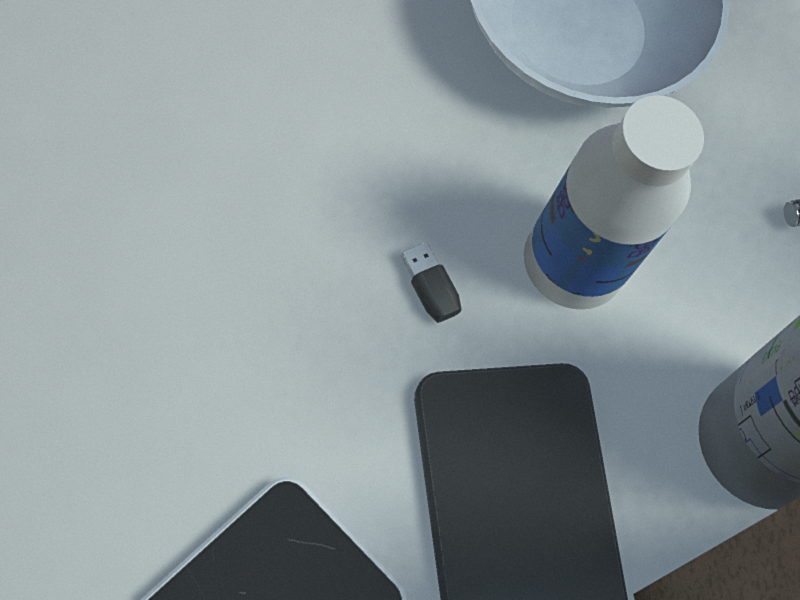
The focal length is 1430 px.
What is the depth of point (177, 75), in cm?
61.8
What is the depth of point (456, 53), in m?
0.645
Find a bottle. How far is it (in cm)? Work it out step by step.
Location: (614, 203)
Opposite edges: (569, 165), (661, 237)
Span in pixels = √((661 - 569)² + (237 - 165)²) = 117 px
Physical span ≈ 4.4 cm
Depth = focal length · physical span / span in pixels = 1430 · 4.4 / 117 = 53.8 cm
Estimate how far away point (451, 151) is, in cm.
62.6
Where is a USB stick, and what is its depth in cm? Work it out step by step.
Location: (431, 283)
Opposite edges: (412, 247), (450, 317)
Span in pixels = √((450 - 412)² + (317 - 247)²) = 80 px
Physical span ≈ 3.5 cm
Depth = focal length · physical span / span in pixels = 1430 · 3.5 / 80 = 62.6 cm
